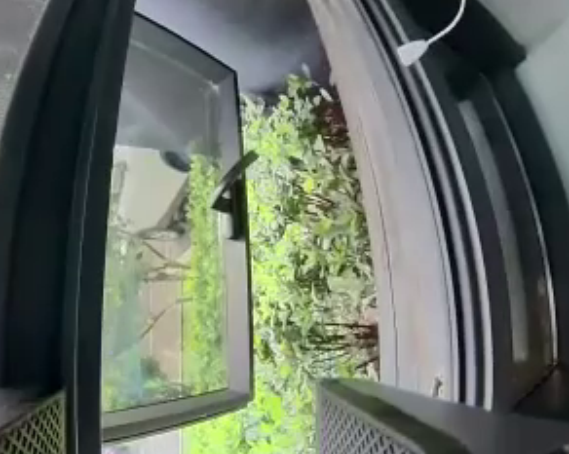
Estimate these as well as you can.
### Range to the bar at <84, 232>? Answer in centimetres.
9.6 cm

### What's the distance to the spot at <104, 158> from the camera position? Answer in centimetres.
10.7 cm

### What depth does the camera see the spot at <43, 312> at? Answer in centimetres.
8.0 cm

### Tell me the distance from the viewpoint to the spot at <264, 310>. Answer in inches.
22.4 in

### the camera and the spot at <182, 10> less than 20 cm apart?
No

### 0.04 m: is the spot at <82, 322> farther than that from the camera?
Yes

